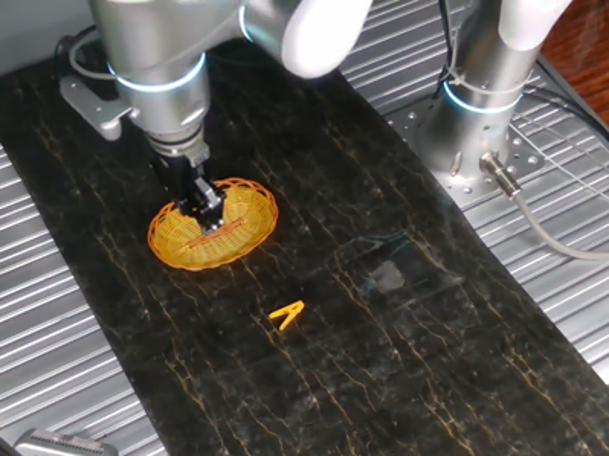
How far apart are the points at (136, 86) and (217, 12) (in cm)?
11.3
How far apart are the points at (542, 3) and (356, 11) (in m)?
0.360
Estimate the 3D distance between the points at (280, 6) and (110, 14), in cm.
15.3
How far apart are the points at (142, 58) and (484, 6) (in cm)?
49.9
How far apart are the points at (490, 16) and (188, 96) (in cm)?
44.7
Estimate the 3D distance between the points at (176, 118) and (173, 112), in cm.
1.0
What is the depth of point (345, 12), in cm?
64.8
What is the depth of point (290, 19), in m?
0.640
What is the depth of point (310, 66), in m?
0.670
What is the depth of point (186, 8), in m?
0.647
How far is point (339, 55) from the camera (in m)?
0.688
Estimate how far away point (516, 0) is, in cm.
87.7
